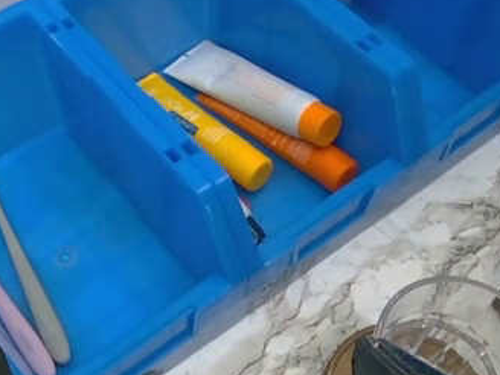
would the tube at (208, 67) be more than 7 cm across No
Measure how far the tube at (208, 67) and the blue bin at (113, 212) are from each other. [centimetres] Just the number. 15.1
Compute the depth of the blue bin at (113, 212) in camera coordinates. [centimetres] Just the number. 45.0
